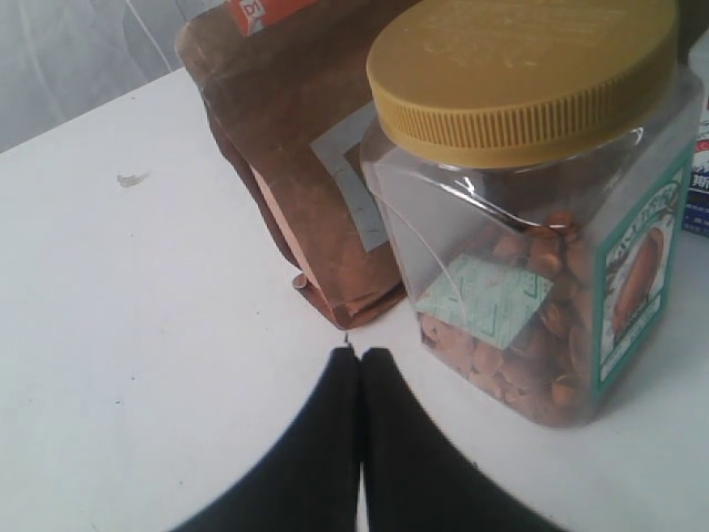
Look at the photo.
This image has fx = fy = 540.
Would you say the lid seen at (483, 83) is less than 2 in from the gripper's fingertips?
Options: No | Yes

No

